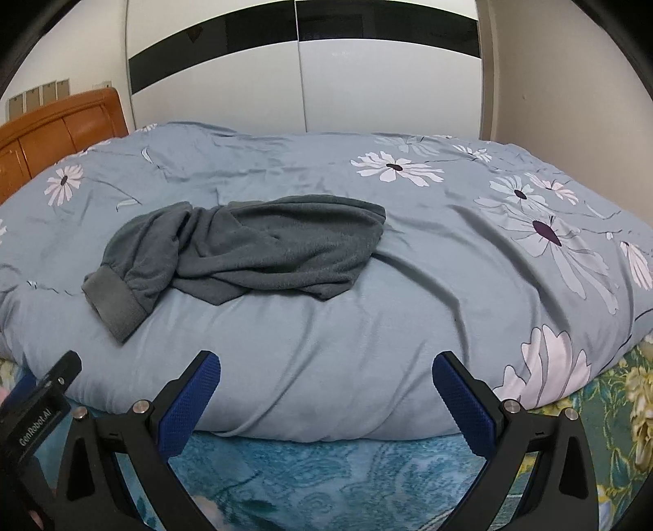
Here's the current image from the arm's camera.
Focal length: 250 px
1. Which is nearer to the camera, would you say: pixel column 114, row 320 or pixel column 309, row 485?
pixel column 309, row 485
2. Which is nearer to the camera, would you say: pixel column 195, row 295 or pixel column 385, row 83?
pixel column 195, row 295
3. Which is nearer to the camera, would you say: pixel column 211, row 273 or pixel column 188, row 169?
pixel column 211, row 273
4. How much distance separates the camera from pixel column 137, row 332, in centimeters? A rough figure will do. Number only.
18
